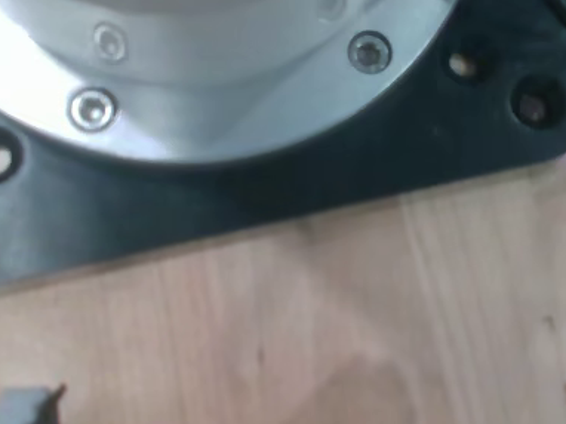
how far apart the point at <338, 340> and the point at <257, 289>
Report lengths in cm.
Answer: roughly 1.9 cm
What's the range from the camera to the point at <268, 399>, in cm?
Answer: roughly 18.3 cm
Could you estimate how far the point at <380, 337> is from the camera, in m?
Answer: roughly 0.185 m
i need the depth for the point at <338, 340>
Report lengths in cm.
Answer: roughly 18.5 cm
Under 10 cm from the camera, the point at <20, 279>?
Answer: no
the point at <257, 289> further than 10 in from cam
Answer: no
